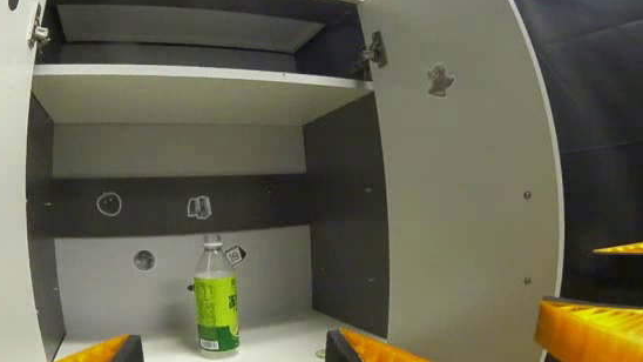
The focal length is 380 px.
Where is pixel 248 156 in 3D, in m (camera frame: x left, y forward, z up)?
(0.141, 0.713, 0.053)

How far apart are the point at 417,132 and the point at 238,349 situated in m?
0.46

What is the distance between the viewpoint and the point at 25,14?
0.878 ft

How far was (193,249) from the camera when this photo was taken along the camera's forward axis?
2.116 ft

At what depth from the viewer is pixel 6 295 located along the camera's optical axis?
237 millimetres

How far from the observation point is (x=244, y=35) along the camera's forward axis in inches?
25.55

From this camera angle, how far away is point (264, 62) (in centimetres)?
73.7

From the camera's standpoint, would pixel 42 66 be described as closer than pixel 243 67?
Yes

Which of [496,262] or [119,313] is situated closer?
[496,262]

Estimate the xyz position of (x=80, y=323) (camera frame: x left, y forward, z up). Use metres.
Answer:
(0.419, 0.538, -0.311)

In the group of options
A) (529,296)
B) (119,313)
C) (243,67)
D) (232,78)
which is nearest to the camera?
(529,296)

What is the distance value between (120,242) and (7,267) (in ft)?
1.12

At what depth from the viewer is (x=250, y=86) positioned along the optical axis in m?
0.51

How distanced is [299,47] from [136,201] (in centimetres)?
47.8

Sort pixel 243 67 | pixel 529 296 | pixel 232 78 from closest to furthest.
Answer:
pixel 529 296
pixel 232 78
pixel 243 67

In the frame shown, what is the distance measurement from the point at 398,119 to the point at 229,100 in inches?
10.18

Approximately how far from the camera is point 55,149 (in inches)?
21.23

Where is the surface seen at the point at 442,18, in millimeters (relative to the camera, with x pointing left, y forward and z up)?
(-165, 418, 224)

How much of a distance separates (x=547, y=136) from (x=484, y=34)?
0.485 ft

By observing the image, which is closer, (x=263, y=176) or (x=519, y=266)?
(x=519, y=266)

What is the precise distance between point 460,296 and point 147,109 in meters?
0.55

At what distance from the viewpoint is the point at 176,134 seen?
649 millimetres

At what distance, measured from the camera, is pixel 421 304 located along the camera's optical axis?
1.566 ft
